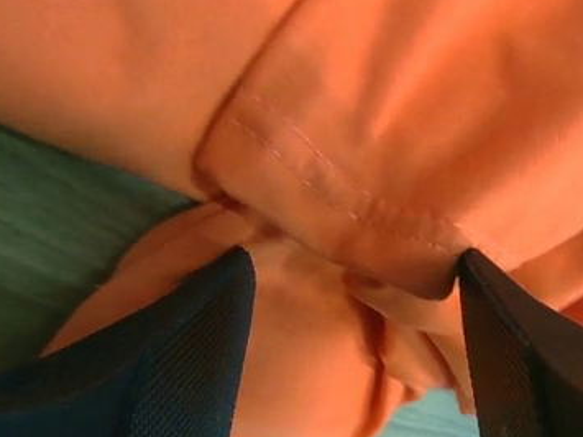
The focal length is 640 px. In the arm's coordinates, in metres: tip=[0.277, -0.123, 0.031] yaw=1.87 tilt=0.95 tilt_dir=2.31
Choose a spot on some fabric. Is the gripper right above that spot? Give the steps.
Fabric: at (409, 25)
Going straight down, the gripper lands at: (354, 256)
Offset right in the image ≈ 0.018 m
Offset up in the image ≈ 0.050 m
Image right, in the arm's axes = (cos(yaw), sin(yaw)) = (cos(1.87), sin(1.87)) = (-0.295, 0.956)
Image up, in the arm's axes = (-sin(yaw), cos(yaw)) = (-0.956, -0.295)
Move = offset right × image right + offset up × image up = 0.018 × (-0.295, 0.956) + 0.050 × (-0.956, -0.295) = (-0.053, 0.002) m
Goal = tip + move = (0.277, -0.123) + (-0.053, 0.002) = (0.224, -0.121) m
Length of the move = √((-0.053)² + 0.002²) = 0.053 m
Lined up (within 0.02 m)? 0.053 ≥ 0.02, so no
